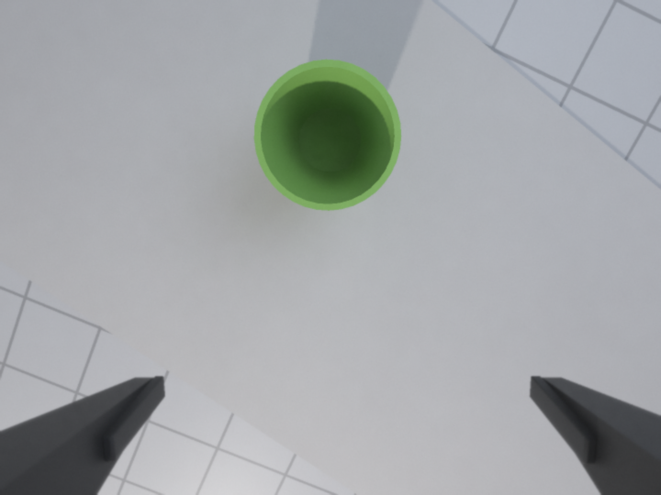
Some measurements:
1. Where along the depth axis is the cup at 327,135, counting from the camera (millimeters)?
Its depth is about 302 mm.
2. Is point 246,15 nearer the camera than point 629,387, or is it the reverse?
Point 246,15, it seems.
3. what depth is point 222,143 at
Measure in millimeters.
Depth: 307 mm.
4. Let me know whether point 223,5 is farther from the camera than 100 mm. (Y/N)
Y
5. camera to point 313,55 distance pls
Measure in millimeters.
It's about 296 mm away.
